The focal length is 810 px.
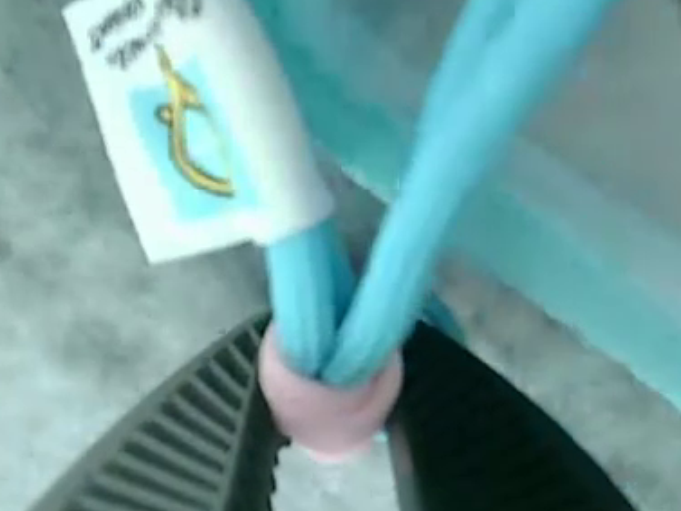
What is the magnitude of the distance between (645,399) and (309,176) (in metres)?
0.090

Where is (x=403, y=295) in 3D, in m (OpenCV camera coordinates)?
(0.007, 0.005, 0.096)

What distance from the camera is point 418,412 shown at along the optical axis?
0.104 m

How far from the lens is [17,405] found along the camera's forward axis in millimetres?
140

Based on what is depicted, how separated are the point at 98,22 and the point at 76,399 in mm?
72

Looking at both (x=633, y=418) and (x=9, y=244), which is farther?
(x=633, y=418)

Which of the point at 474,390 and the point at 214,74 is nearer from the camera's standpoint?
the point at 214,74

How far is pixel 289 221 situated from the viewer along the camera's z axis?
91mm

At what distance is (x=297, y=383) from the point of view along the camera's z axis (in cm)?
10.4

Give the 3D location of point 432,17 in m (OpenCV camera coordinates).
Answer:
(0.012, -0.031, 0.104)

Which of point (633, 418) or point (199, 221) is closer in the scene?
point (199, 221)

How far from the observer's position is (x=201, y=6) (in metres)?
0.084

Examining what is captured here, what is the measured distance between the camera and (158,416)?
4.04 inches

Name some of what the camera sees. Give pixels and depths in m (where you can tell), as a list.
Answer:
- white tag (192, 83): 0.087 m
- blue pull cord (427, 228)

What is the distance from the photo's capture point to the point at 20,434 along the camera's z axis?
0.474 feet

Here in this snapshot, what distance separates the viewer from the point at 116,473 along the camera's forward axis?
94mm
